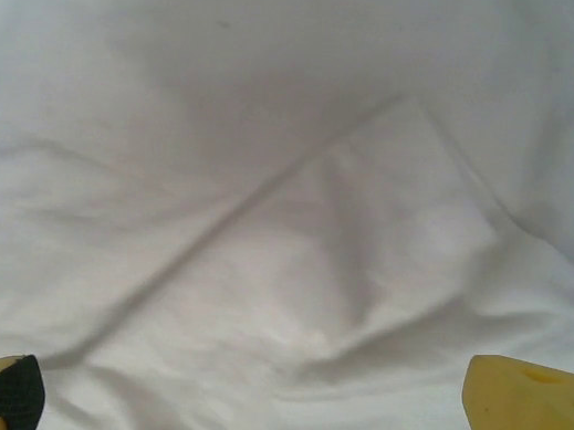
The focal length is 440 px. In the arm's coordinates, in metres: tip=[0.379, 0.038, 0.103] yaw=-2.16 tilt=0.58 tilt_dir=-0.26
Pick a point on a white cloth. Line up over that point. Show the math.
White cloth: at (257, 184)
Where the gripper would land: (297, 318)
Gap right in the image ≈ -0.017 m
Gap up in the image ≈ 0.057 m
Image right, in the arm's axes = (cos(yaw), sin(yaw)) = (cos(-2.16), sin(-2.16)) = (-0.556, -0.831)
Image up, in the arm's axes = (-sin(yaw), cos(yaw)) = (0.831, -0.556)
Move = gap right × image right + gap up × image up = -0.017 × (-0.556, -0.831) + 0.057 × (0.831, -0.556) = (0.057, -0.018) m
New position = tip + move = (0.379, 0.038) + (0.057, -0.018) = (0.436, 0.020) m
Length of the move = √(0.057² + (-0.018)²) = 0.060 m
Lined up before the move (within 0.02 m)? 0.060 ≥ 0.02, so no
